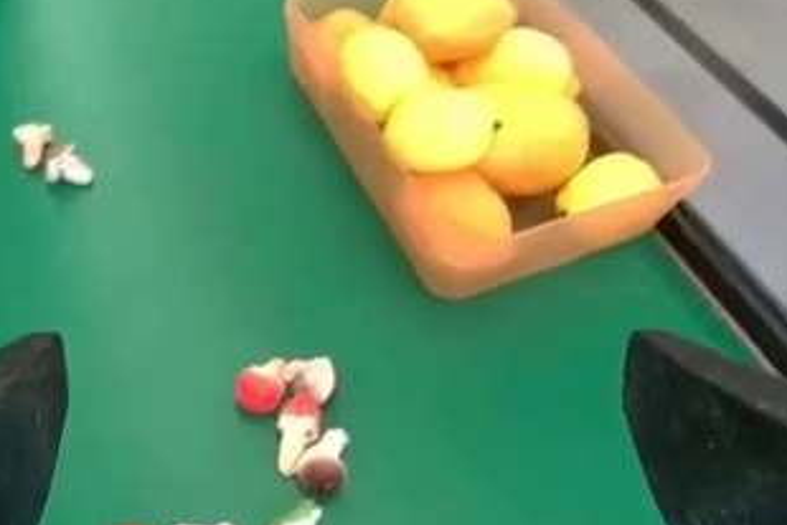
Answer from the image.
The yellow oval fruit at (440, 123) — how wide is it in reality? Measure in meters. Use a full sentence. The width across the yellow oval fruit at (440, 123) works out to 0.063 metres.
